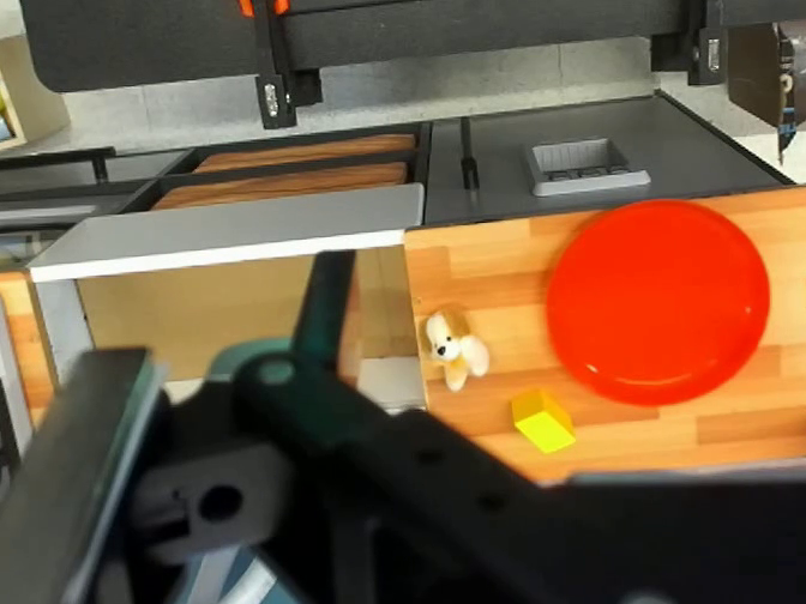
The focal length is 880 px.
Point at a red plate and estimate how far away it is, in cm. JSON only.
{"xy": [656, 302], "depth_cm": 72.0}
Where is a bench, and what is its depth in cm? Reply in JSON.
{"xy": [805, 229], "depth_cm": 71.3}
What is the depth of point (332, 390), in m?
0.110
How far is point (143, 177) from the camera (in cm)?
112.0
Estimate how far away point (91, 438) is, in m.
0.099
